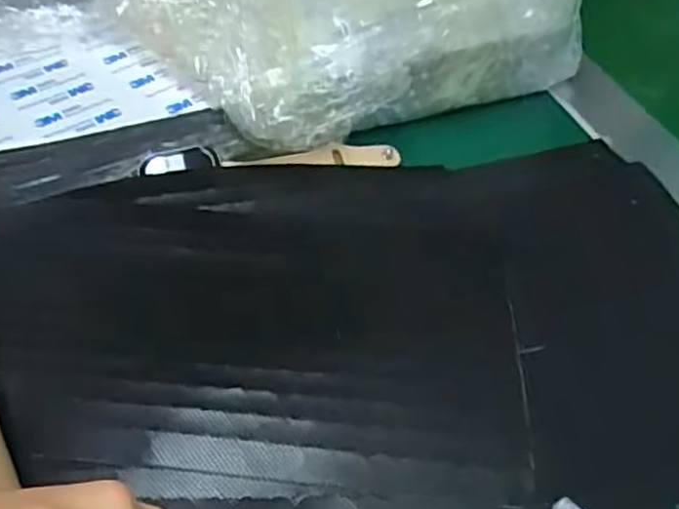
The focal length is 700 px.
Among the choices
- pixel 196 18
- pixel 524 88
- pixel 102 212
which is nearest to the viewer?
pixel 102 212

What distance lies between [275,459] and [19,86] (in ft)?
0.749

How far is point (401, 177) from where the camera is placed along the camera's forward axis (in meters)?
0.355

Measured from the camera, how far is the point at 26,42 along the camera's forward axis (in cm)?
35.1

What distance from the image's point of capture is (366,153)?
358mm

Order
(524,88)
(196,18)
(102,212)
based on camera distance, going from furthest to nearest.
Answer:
(524,88) → (196,18) → (102,212)

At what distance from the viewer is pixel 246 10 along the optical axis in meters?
0.331

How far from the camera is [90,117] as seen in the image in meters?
0.323

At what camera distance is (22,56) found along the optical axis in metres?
0.350

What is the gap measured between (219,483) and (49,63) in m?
0.238

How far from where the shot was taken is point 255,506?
234mm

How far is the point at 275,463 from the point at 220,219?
0.123 m

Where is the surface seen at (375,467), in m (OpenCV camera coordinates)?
(0.011, 0.072, 0.240)

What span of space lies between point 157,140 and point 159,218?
0.141 ft

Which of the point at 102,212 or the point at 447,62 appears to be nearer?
the point at 102,212

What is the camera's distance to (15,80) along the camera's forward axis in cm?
33.8

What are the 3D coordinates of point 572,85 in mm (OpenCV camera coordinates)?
(131, -97, 411)

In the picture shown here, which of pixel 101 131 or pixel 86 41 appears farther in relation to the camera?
pixel 86 41

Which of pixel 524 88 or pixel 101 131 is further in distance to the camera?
pixel 524 88

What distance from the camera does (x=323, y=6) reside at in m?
0.380

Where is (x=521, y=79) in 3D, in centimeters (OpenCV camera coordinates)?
(9.9, -9.6, 39.3)

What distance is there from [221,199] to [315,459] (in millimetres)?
134

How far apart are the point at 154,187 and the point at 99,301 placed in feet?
0.194
